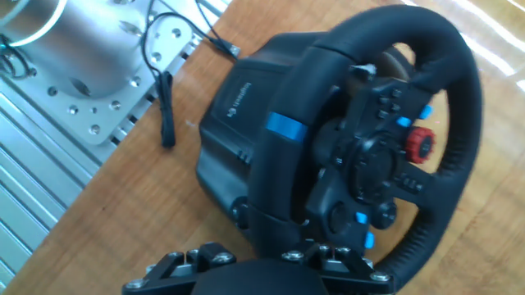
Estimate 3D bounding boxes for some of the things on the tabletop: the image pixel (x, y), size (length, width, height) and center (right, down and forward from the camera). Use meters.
1. black racing steering wheel: [365, 165], [0.217, 0.191, 0.264], [0.113, 0.009, 0.364] m

